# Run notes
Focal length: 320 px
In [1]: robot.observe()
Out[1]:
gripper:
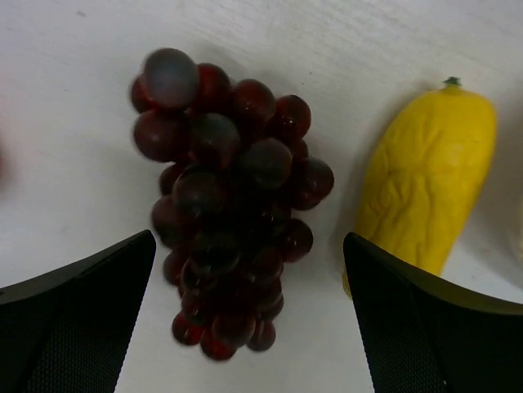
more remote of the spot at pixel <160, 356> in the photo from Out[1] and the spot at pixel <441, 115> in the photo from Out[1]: The spot at pixel <160, 356> in the photo from Out[1].
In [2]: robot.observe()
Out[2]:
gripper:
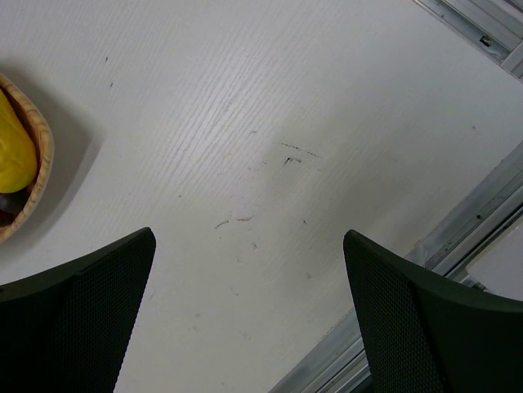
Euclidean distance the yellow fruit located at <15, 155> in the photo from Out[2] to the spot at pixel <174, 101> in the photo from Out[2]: 5.6 inches.
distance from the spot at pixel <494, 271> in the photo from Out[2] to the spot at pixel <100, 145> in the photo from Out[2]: 14.0 inches.
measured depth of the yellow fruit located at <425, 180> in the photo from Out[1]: 5.1 inches.
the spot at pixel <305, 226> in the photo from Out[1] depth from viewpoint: 6.1 inches.
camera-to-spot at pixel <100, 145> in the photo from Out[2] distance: 11.8 inches.
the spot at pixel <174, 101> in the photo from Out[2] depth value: 10.9 inches.
